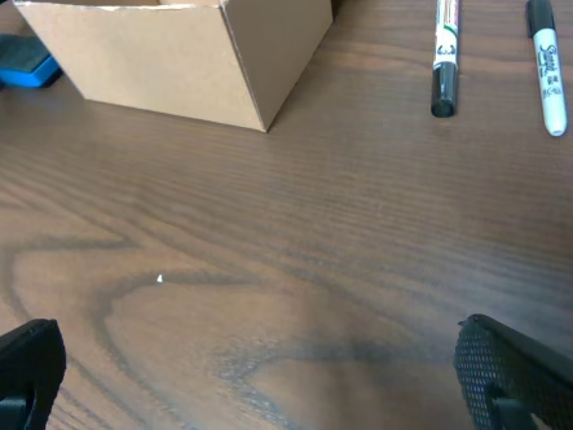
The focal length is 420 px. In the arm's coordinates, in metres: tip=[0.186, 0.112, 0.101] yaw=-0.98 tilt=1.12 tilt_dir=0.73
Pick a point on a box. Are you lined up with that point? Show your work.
Box: at (176, 39)
Going straight down, the gripper lands: below the picture
Error right in the picture ≈ -0.057 m
Error up in the picture ≈ 0.195 m
Picture right, in the arm's axes = (cos(yaw), sin(yaw)) = (cos(-0.98), sin(-0.98)) = (0.557, -0.830)
Picture up, in the arm's axes = (-sin(yaw), cos(yaw)) = (0.830, 0.557)
Move = error right * picture right + error up * picture up = -0.057 * (0.557, -0.830) + 0.195 * (0.830, 0.557) = (0.130, 0.156) m
Goal = tip + move = (0.186, 0.112) + (0.130, 0.156) = (0.316, 0.268) m
Length of the move = sqrt(0.130^2 + 0.156^2) = 0.203 m
Lined up (within 0.02 m)? 0.203 >= 0.02, so no
